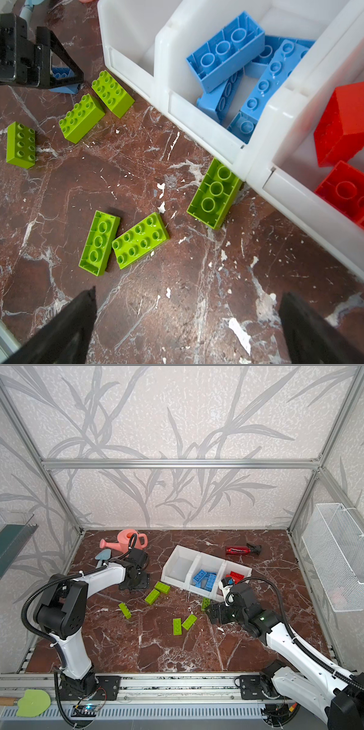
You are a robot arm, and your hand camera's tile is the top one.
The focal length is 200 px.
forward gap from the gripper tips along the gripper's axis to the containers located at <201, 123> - 13 cm
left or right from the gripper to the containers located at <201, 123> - Right
